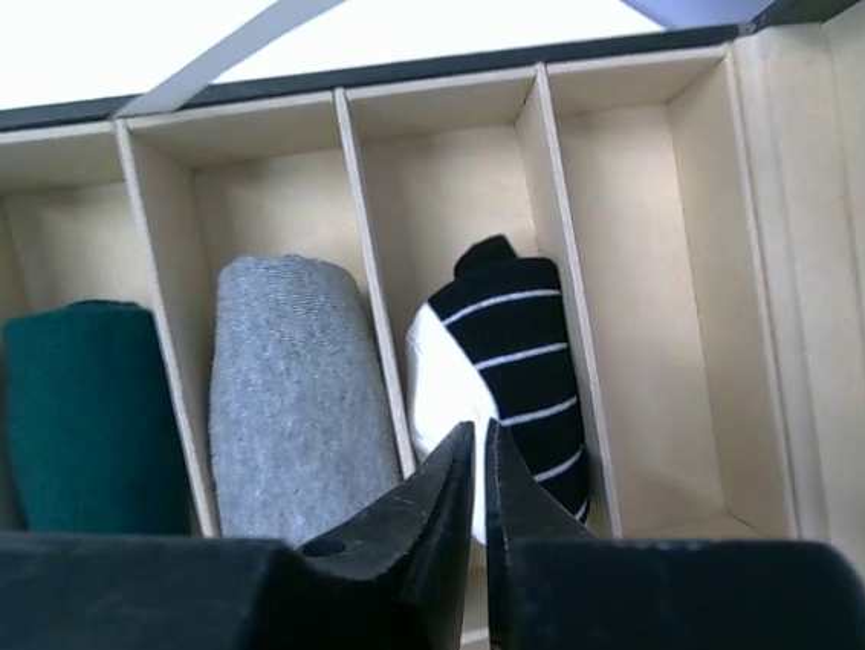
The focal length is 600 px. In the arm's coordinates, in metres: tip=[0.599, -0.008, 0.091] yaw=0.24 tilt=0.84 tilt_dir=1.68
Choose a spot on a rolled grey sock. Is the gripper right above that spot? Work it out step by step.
Rolled grey sock: pixel (291, 398)
Going straight down, the gripper lands at: (472, 425)
Error right in the picture ~ -0.049 m
Error up in the picture ~ 0.009 m
Picture right, in the arm's axes = (cos(yaw), sin(yaw)) = (cos(0.24), sin(0.24)) = (0.971, 0.238)
Picture up, in the arm's axes = (-sin(yaw), cos(yaw)) = (-0.238, 0.971)
Move = error right * picture right + error up * picture up = -0.049 * (0.971, 0.238) + 0.009 * (-0.238, 0.971) = (-0.050, -0.003) m
New position = tip + move = (0.599, -0.008) + (-0.050, -0.003) = (0.549, -0.011) m
Distance to move = sqrt((-0.050)**2 + (-0.003)**2) = 0.050 m
Lined up (within 0.02 m)? 0.050 >= 0.02, so no
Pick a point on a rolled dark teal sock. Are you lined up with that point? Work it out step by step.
Rolled dark teal sock: pixel (77, 413)
Going straight down, the gripper lands at: (472, 425)
Error right in the picture ~ -0.105 m
Error up in the picture ~ 0.006 m
Picture right, in the arm's axes = (cos(yaw), sin(yaw)) = (cos(0.24), sin(0.24)) = (0.971, 0.238)
Picture up, in the arm's axes = (-sin(yaw), cos(yaw)) = (-0.238, 0.971)
Move = error right * picture right + error up * picture up = -0.105 * (0.971, 0.238) + 0.006 * (-0.238, 0.971) = (-0.103, -0.019) m
New position = tip + move = (0.599, -0.008) + (-0.103, -0.019) = (0.496, -0.027) m
Distance to move = sqrt((-0.103)**2 + (-0.019)**2) = 0.105 m
Lined up (within 0.02 m)? 0.105 >= 0.02, so no
